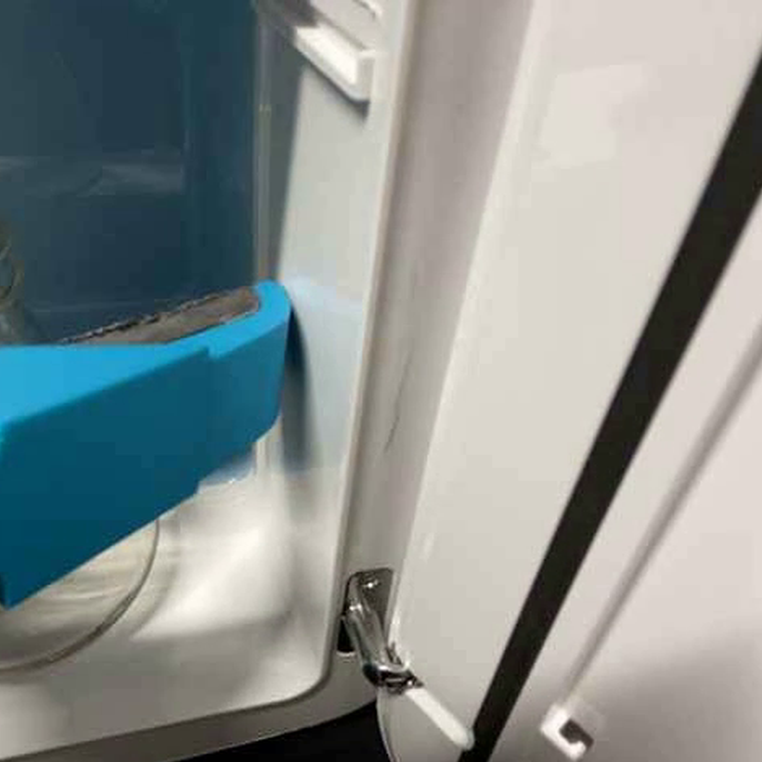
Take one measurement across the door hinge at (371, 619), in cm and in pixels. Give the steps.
Actual size ≈ 2.9 cm
Edges: (360, 572), (390, 691)
Size in pixels = √((390 − 360)² + (691 − 572)²) = 123 px
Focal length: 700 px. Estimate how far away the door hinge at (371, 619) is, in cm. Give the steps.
Distance from the camera = focal length × actual size / size in pixels = 700 × 2.9 / 123 = 16.5 cm
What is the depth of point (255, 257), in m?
0.204
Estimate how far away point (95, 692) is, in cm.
20.0
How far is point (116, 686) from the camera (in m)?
0.202
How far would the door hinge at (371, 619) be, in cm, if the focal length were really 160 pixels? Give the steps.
Distance from the camera = focal length × actual size / size in pixels = 160 × 2.9 / 123 = 3.8 cm
